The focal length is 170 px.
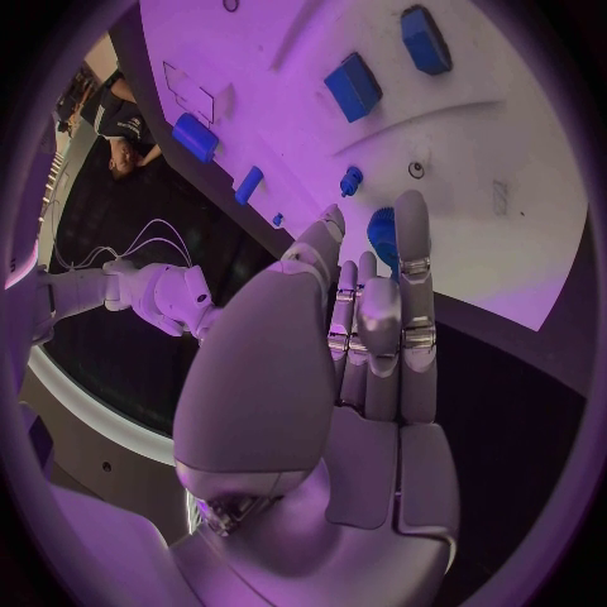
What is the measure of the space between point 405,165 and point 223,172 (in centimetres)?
30.0

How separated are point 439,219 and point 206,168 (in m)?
0.396

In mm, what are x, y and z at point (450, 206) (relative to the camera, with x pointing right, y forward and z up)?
(94, 81, 51)

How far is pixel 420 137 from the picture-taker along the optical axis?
6.3 centimetres

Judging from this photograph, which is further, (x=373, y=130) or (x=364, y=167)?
(x=364, y=167)

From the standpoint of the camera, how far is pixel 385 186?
0.108m

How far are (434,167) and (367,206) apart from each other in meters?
0.070

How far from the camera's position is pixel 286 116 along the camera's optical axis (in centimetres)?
10.2

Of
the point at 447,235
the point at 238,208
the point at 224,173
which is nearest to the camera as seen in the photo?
the point at 447,235

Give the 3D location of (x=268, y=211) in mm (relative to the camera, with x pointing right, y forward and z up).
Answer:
(-59, 255, 118)

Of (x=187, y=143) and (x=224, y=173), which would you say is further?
(x=224, y=173)

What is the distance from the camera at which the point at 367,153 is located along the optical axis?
9.5 centimetres

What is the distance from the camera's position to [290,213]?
8.70 inches

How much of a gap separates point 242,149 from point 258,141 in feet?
0.151

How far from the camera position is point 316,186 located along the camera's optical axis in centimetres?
15.7

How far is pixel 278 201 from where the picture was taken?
21.0cm

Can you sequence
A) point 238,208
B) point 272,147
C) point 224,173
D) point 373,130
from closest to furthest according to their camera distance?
1. point 373,130
2. point 272,147
3. point 224,173
4. point 238,208

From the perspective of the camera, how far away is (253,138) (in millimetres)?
141

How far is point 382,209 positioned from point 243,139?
159 mm

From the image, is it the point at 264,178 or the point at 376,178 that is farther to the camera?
the point at 264,178

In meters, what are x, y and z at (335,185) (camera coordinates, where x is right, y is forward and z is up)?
(0.027, 0.140, 0.086)

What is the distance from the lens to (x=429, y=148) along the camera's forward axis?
64mm

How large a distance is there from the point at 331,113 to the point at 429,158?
0.200ft
